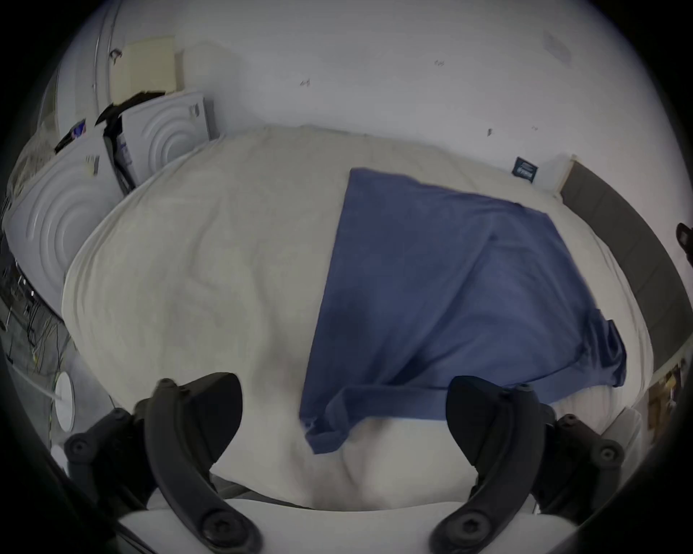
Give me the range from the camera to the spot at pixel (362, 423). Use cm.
Around 14.8 cm.
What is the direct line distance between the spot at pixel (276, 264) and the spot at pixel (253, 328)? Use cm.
Around 8.4 cm, point to point.
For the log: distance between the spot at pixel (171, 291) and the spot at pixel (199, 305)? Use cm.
~5.6 cm
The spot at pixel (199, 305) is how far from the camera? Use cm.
About 19.1 cm.
